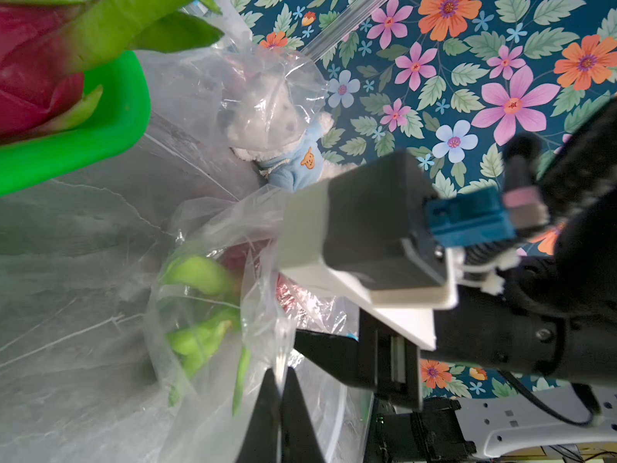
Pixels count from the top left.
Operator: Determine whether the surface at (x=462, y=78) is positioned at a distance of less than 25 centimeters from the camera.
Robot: no
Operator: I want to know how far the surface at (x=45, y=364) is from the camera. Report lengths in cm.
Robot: approx. 14.3 centimeters
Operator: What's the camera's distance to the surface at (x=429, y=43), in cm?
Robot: approx. 63.5 centimeters
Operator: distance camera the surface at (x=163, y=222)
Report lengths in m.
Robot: approx. 0.257 meters
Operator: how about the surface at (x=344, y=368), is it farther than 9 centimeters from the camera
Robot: yes
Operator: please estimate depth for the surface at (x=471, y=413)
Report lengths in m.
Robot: approx. 0.382 meters
